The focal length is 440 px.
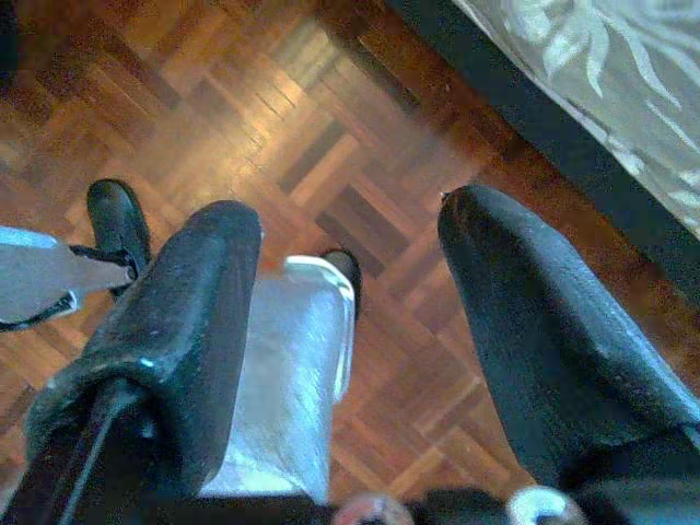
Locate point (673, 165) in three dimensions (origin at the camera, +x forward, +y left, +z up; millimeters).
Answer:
(403, -307, 88)

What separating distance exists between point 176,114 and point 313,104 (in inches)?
7.90

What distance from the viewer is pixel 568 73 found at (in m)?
0.404

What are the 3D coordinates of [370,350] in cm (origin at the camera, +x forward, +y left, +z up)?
(68.5, -3.7, -14.3)

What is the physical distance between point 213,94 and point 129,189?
190mm

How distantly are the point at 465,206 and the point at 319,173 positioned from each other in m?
0.568

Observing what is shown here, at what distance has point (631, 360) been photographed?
0.056m

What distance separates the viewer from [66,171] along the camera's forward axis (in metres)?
0.655

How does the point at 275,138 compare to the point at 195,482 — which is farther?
the point at 275,138

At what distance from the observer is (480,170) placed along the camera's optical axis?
0.631 m

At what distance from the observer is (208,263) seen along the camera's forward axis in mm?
67

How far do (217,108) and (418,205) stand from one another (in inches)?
12.79

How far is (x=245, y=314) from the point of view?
84 millimetres

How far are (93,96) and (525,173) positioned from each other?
640 mm

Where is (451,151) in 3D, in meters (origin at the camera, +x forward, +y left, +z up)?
(0.628, -0.151, 0.156)

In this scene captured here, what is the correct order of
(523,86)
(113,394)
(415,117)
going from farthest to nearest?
(415,117) > (523,86) > (113,394)

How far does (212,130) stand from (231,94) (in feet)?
0.192

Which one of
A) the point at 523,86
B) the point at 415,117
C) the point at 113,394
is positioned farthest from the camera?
the point at 415,117

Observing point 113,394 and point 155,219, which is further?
point 155,219

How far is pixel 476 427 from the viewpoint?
27.27 inches

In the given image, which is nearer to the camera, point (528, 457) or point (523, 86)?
point (528, 457)

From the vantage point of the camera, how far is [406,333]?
0.678m

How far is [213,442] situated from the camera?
0.218 feet
